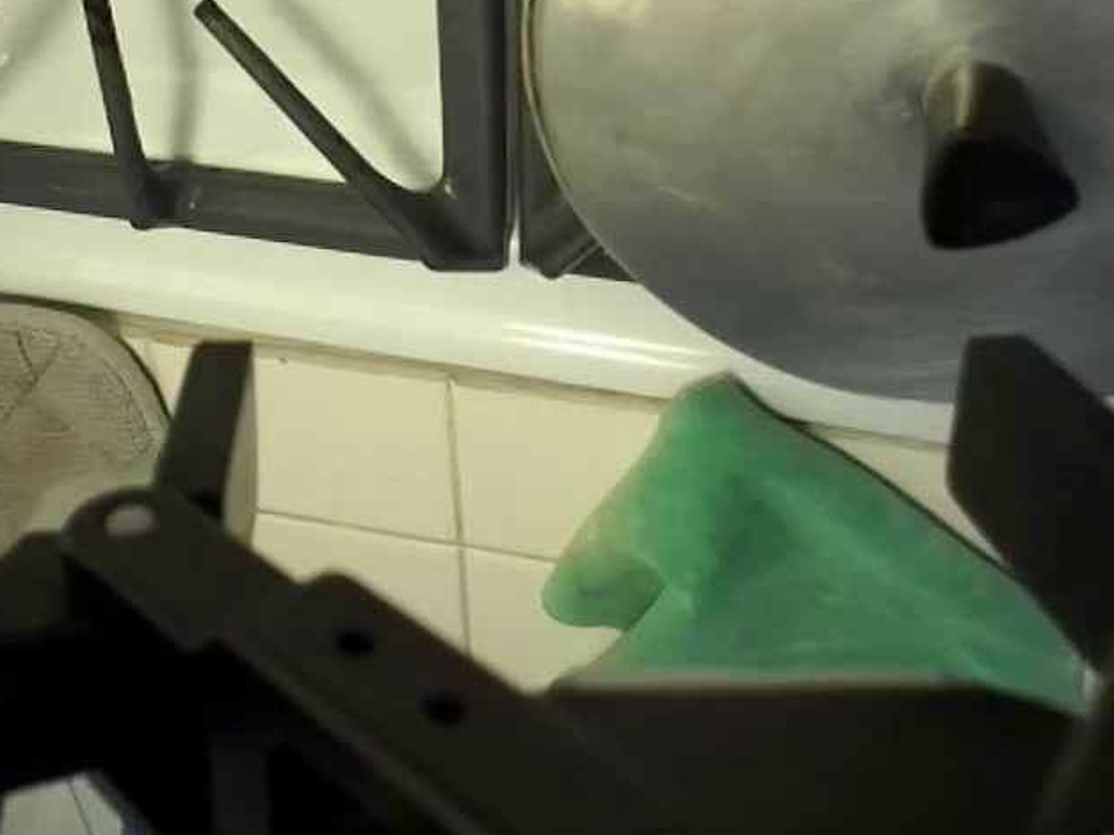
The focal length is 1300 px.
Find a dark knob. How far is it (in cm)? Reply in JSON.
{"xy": [990, 164], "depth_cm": 20.1}
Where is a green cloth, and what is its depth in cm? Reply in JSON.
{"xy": [805, 554], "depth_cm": 41.0}
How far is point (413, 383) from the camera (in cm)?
43.9
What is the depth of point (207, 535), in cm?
11.3
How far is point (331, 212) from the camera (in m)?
0.42
